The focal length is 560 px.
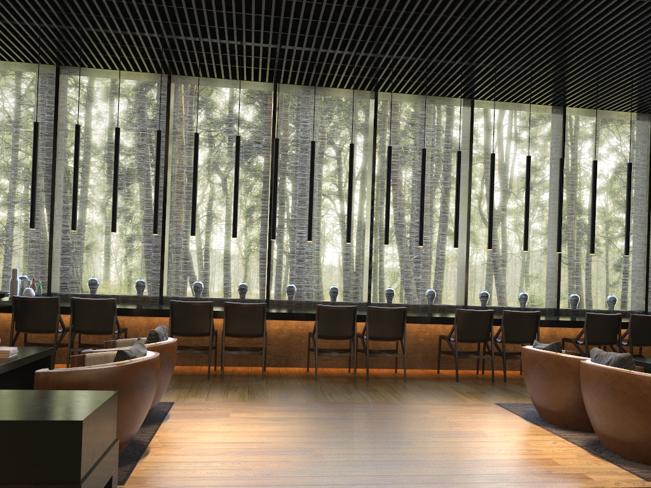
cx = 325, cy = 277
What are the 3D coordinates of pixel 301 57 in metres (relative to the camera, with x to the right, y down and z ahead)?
(-0.31, -2.81, 7.18)

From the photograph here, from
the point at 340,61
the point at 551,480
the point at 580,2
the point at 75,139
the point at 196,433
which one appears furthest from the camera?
the point at 340,61

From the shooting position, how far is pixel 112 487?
8.62 feet

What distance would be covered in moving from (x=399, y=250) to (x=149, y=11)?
16457 millimetres

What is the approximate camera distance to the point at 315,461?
338 cm

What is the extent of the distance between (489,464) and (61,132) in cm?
725

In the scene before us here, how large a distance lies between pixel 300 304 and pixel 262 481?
5318 mm

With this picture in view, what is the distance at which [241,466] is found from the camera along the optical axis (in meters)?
3.25

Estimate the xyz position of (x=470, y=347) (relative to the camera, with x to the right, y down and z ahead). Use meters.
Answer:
(1.88, 0.92, 7.30)

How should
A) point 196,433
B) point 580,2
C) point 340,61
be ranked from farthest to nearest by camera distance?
point 340,61
point 580,2
point 196,433

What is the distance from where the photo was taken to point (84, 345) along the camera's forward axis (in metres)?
6.15

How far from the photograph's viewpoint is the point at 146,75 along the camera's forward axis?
26.3 feet

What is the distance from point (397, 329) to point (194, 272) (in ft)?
50.5

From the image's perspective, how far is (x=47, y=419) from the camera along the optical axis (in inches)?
84.1

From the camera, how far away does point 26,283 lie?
22.6ft

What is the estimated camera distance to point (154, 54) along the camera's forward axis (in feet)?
25.8

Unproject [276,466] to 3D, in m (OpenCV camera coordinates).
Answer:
(-0.29, 1.10, 3.27)

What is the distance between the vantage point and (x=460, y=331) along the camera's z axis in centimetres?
652

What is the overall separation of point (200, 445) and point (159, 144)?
434 centimetres

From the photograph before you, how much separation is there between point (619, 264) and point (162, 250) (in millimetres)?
7055

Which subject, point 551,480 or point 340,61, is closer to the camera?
point 551,480

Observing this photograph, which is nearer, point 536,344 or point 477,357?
point 536,344

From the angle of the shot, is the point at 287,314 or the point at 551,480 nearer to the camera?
the point at 551,480
